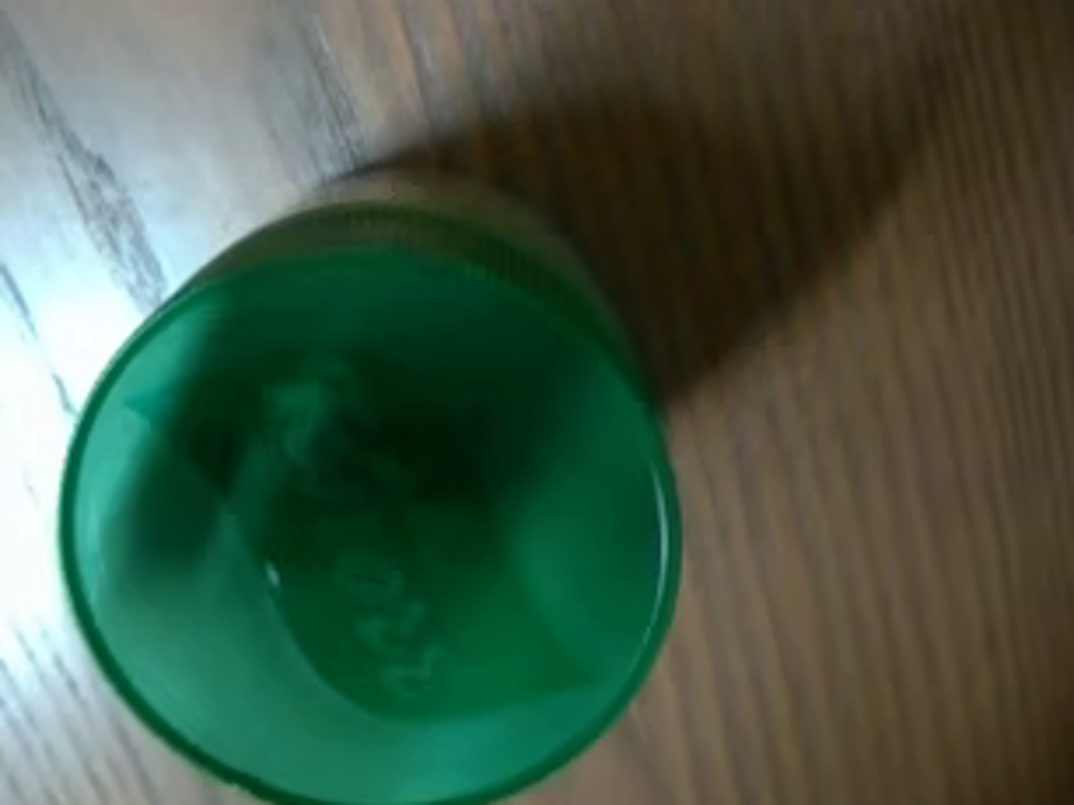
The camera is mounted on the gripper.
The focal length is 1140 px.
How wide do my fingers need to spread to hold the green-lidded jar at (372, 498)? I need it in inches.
That'd be about 2.6 in.

